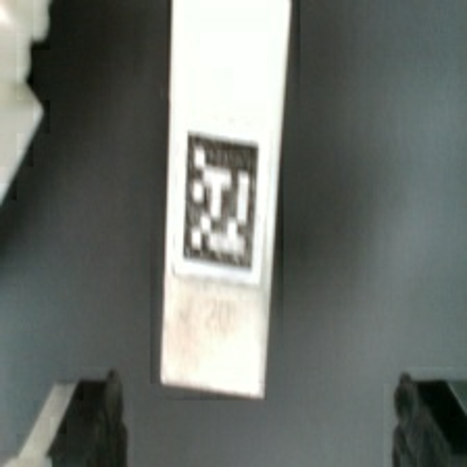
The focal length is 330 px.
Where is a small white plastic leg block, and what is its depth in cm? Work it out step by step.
Pixel: (230, 65)
Opposite edges: (169, 192), (275, 199)
Span in pixels = sqrt((275 - 169)^2 + (199 - 192)^2) = 106 px
Real span ≈ 2.9 cm
Depth = focal length * real span / span in pixels = 330 * 2.9 / 106 = 9.0 cm
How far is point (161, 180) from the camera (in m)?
0.121
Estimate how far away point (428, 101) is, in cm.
12.4
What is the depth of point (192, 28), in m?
0.088
